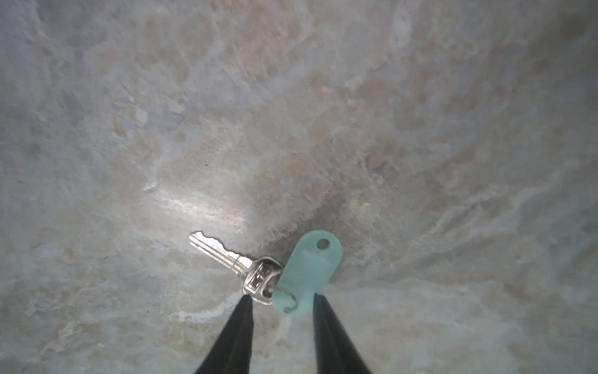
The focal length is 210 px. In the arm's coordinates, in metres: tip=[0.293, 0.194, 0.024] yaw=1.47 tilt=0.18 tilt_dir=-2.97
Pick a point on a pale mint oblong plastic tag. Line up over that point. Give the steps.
Pale mint oblong plastic tag: at (310, 266)
Going straight down, the gripper lands at: (288, 289)
Offset right in the picture ≈ 0.011 m
Offset up in the picture ≈ 0.012 m
Picture right, in the arm's axes = (cos(yaw), sin(yaw)) = (cos(1.47), sin(1.47)) = (0.101, 0.995)
Picture up, in the arm's axes = (-sin(yaw), cos(yaw)) = (-0.995, 0.101)
Move = offset right × picture right + offset up × picture up = 0.011 × (0.101, 0.995) + 0.012 × (-0.995, 0.101) = (-0.011, 0.012) m
Goal = tip + move = (0.293, 0.194) + (-0.011, 0.012) = (0.282, 0.206) m
Distance to move = √((-0.011)² + 0.012²) = 0.016 m
Lined up already (within 0.02 m)? 0.016 < 0.02, so yes
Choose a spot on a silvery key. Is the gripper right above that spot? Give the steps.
Silvery key: at (225, 256)
Going straight down, the gripper lands at: (288, 289)
Offset right in the picture ≈ -0.032 m
Offset up in the picture ≈ 0.014 m
Picture right, in the arm's axes = (cos(yaw), sin(yaw)) = (cos(1.47), sin(1.47)) = (0.101, 0.995)
Picture up, in the arm's axes = (-sin(yaw), cos(yaw)) = (-0.995, 0.101)
Move = offset right × picture right + offset up × picture up = -0.032 × (0.101, 0.995) + 0.014 × (-0.995, 0.101) = (-0.017, -0.030) m
Goal = tip + move = (0.293, 0.194) + (-0.017, -0.030) = (0.276, 0.164) m
Distance to move = √((-0.017)² + (-0.030)²) = 0.034 m
Lined up (within 0.02 m)? 0.034 ≥ 0.02, so no
